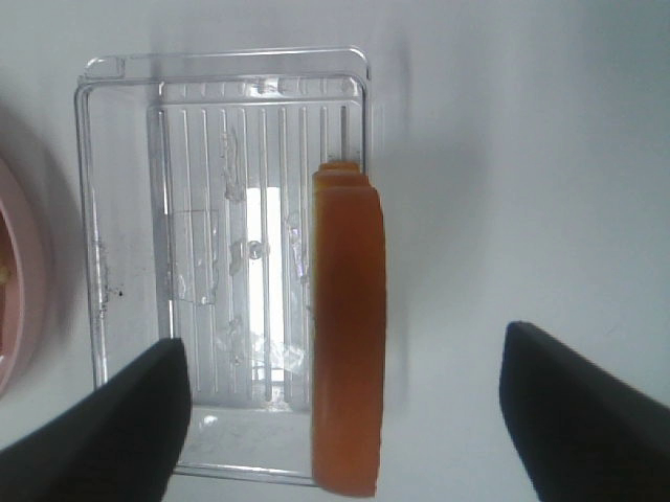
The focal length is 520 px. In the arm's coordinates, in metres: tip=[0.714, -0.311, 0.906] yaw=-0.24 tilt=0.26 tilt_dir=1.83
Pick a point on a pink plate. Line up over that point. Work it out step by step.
Pink plate: pixel (24, 293)
Spot straight below the gripper: (344, 335)
Gap right in the picture ≈ -0.174 m
Gap up in the picture ≈ -0.023 m (as if seen from straight overhead; perspective puts the point's pixel above the landing spot)
Picture right, in the arm's axes = (cos(yaw), sin(yaw)) = (cos(-0.24), sin(-0.24)) = (0.971, -0.238)
Picture up, in the arm's axes = (-sin(yaw), cos(yaw)) = (0.238, 0.971)
Move = gap right × picture right + gap up × picture up = -0.174 × (0.971, -0.238) + (-0.023) × (0.238, 0.971) = (-0.174, 0.019) m
Goal = tip + move = (0.714, -0.311) + (-0.174, 0.019) = (0.540, -0.292) m
Distance to move = √((-0.174)² + 0.019²) = 0.175 m
Already lined up (within 0.02 m)? 0.175 ≥ 0.02, so no
